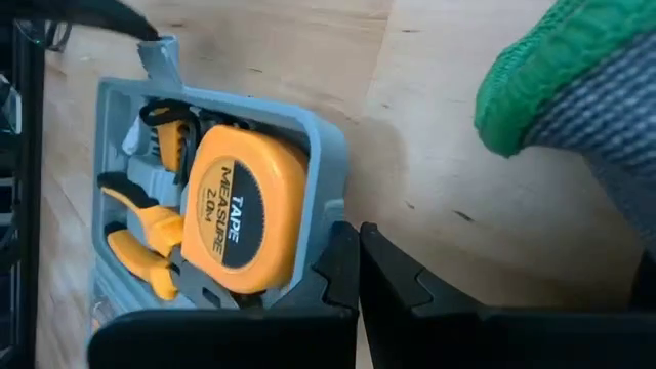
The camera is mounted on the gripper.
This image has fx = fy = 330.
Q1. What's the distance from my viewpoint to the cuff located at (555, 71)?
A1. 56 mm

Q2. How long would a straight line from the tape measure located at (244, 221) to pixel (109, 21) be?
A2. 100 mm

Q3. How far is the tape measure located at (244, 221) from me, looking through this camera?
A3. 106 mm

